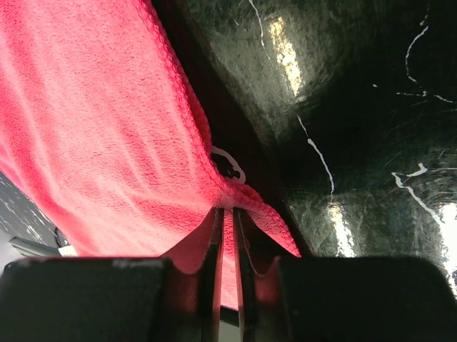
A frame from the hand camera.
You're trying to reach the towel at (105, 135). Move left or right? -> left
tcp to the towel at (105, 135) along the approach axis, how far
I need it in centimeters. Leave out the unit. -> 3.8
